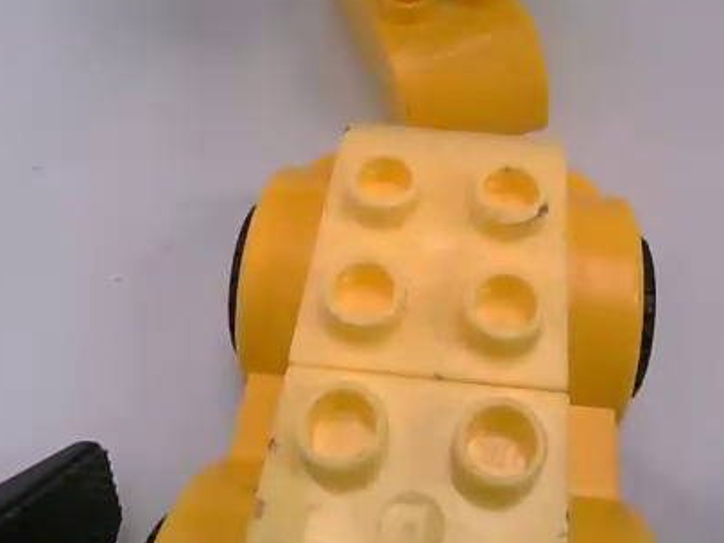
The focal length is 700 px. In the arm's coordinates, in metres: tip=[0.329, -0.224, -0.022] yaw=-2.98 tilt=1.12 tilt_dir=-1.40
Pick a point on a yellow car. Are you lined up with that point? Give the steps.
Yellow car: at (425, 344)
Going straight down, the gripper lands at: (452, 477)
Gap right in the image ≈ -0.002 m
Gap up in the image ≈ 0.006 m
Image right, in the arm's axes = (cos(yaw), sin(yaw)) = (cos(-2.98), sin(-2.98)) = (-0.987, -0.161)
Image up, in the arm's axes = (-sin(yaw), cos(yaw)) = (0.161, -0.987)
Move = gap right × image right + gap up × image up = -0.002 × (-0.987, -0.161) + 0.006 × (0.161, -0.987) = (0.003, -0.006) m
Goal = tip + move = (0.329, -0.224) + (0.003, -0.006) = (0.332, -0.230) m
Length of the move = √(0.003² + (-0.006)²) = 0.007 m
Lined up (within 0.02 m)? 0.007 < 0.02, so yes
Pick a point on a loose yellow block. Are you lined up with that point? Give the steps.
Loose yellow block: at (470, 76)
Going straight down, the gripper lands at: (452, 477)
Gap right in the image ≈ 0.004 m
Gap up in the image ≈ 0.076 m
Image right, in the arm's axes = (cos(yaw), sin(yaw)) = (cos(-2.98), sin(-2.98)) = (-0.987, -0.161)
Image up, in the arm's axes = (-sin(yaw), cos(yaw)) = (0.161, -0.987)
Move = gap right × image right + gap up × image up = 0.004 × (-0.987, -0.161) + 0.076 × (0.161, -0.987) = (0.008, -0.076) m
Goal = tip + move = (0.329, -0.224) + (0.008, -0.076) = (0.337, -0.300) m
Length of the move = √(0.008² + (-0.076)²) = 0.076 m
Lined up (within 0.02 m)? 0.076 ≥ 0.02, so no
